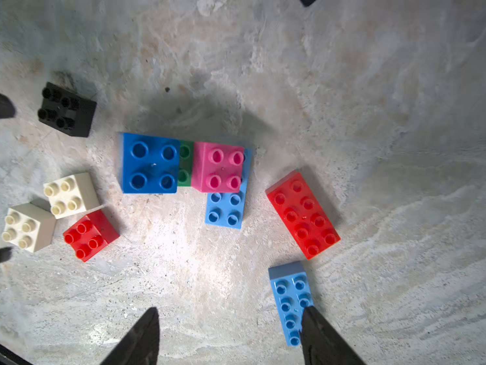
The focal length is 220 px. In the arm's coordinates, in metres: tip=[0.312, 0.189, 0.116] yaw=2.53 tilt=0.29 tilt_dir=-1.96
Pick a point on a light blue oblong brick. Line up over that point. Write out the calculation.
Light blue oblong brick: pixel (289, 299)
Spot straight below the gripper: (236, 228)
Error right in the picture ≈ 0.046 m
Error up in the picture ≈ -0.052 m
Picture right, in the arm's axes = (cos(yaw), sin(yaw)) = (cos(2.53), sin(2.53)) = (-0.819, 0.574)
Picture up, in the arm's axes = (-sin(yaw), cos(yaw)) = (-0.574, -0.819)
Move = error right × picture right + error up × picture up = 0.046 × (-0.819, 0.574) + (-0.052) × (-0.574, -0.819) = (-0.008, 0.069) m
New position = tip + move = (0.312, 0.189) + (-0.008, 0.069) = (0.304, 0.258) m
Length of the move = √((-0.008)² + 0.069²) = 0.069 m
Lined up to begin with (within 0.02 m)? 0.069 ≥ 0.02, so no
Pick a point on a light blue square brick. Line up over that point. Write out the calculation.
Light blue square brick: pixel (225, 210)
Spot straight below the gripper: (236, 228)
Error right in the picture ≈ -0.009 m
Error up in the picture ≈ 0.020 m
Picture right, in the arm's axes = (cos(yaw), sin(yaw)) = (cos(2.53), sin(2.53)) = (-0.819, 0.574)
Picture up, in the arm's axes = (-sin(yaw), cos(yaw)) = (-0.574, -0.819)
Move = error right × picture right + error up × picture up = -0.009 × (-0.819, 0.574) + 0.020 × (-0.574, -0.819) = (-0.004, -0.022) m
New position = tip + move = (0.312, 0.189) + (-0.004, -0.022) = (0.308, 0.167) m
Length of the move = √((-0.004)² + (-0.022)²) = 0.022 m
Lined up to begin with (within 0.02 m)? 0.022 ≥ 0.02, so no
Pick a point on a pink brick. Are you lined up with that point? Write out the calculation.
Pink brick: pixel (218, 166)
Spot straight below the gripper: (236, 228)
Error right in the picture ≈ -0.012 m
Error up in the picture ≈ 0.056 m
Picture right, in the arm's axes = (cos(yaw), sin(yaw)) = (cos(2.53), sin(2.53)) = (-0.819, 0.574)
Picture up, in the arm's axes = (-sin(yaw), cos(yaw)) = (-0.574, -0.819)
Move = error right × picture right + error up × picture up = -0.012 × (-0.819, 0.574) + 0.056 × (-0.574, -0.819) = (-0.022, -0.053) m
New position = tip + move = (0.312, 0.189) + (-0.022, -0.053) = (0.290, 0.136) m
Length of the move = √((-0.022)² + (-0.053)²) = 0.057 m
Lined up (within 0.02 m)? 0.057 ≥ 0.02, so no
